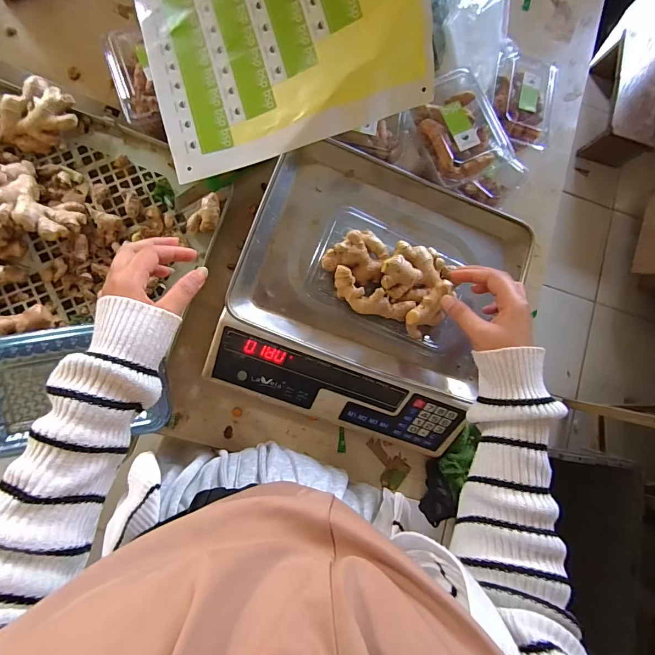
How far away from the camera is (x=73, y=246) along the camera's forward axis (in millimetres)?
437

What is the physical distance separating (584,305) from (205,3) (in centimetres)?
153.8

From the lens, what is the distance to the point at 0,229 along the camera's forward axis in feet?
1.334

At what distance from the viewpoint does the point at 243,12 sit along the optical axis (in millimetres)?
419

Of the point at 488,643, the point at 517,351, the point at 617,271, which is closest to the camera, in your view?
the point at 488,643

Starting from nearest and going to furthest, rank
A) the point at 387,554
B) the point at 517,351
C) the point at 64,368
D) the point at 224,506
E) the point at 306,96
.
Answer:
1. the point at 387,554
2. the point at 224,506
3. the point at 64,368
4. the point at 517,351
5. the point at 306,96

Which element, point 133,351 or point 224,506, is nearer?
point 224,506

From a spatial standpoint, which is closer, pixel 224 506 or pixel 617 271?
pixel 224 506

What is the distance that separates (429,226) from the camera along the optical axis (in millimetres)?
461

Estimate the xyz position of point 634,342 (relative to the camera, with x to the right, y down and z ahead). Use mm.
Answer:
(1155, 57, 1365)

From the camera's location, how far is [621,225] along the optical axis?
1.379m

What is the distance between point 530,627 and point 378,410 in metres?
0.249

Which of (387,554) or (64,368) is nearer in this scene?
(387,554)

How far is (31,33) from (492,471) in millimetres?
783

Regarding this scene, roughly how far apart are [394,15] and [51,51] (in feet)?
1.509

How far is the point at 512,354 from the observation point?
1.087 ft

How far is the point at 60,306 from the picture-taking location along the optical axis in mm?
445

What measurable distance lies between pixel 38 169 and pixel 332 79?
36.8 cm

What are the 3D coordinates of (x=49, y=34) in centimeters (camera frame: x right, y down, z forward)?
(-38.1, -40.0, 49.4)

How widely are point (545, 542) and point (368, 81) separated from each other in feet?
1.592

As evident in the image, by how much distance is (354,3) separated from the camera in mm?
390

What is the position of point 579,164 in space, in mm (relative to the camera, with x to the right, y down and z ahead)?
(1021, -659, 1466)

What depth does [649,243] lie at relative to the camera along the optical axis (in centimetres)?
130.1
